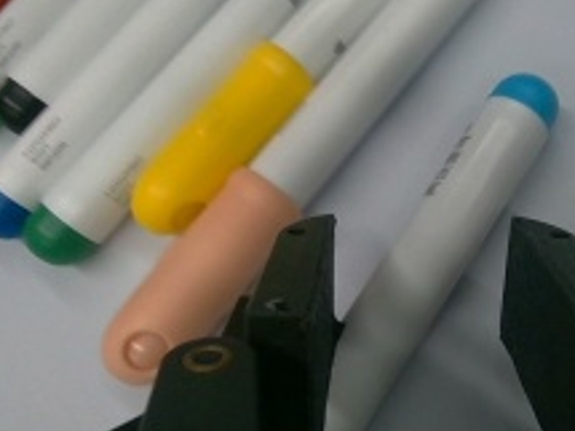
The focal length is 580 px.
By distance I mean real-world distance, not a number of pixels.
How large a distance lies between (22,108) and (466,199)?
0.346 ft

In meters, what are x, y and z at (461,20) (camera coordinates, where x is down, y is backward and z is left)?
(-0.048, -0.138, -0.042)

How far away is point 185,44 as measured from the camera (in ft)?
0.47

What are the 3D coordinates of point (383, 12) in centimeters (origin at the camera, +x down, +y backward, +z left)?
(-4.6, -13.0, -2.2)

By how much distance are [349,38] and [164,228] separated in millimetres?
59

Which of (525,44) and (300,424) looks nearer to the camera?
(300,424)

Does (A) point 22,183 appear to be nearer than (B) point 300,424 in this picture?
No

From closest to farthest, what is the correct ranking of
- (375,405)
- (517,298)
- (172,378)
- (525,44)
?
(172,378), (517,298), (375,405), (525,44)

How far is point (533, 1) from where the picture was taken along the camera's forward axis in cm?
13.4

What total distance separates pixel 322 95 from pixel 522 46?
5.0 centimetres

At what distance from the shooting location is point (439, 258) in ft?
0.36

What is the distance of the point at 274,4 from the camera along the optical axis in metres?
0.14

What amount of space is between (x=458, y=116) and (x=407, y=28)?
0.02 m

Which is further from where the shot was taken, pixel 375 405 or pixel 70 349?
pixel 70 349

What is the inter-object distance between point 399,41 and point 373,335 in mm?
64

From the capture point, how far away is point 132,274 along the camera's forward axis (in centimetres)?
13.8

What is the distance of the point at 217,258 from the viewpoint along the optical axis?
11.8 centimetres

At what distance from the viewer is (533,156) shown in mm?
116

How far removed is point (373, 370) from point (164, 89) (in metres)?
0.08

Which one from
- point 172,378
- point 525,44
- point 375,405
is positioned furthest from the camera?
point 525,44

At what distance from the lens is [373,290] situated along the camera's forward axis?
4.41 inches

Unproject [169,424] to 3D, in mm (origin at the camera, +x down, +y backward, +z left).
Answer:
(21, -59, 11)

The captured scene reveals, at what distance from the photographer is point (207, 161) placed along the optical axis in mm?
127
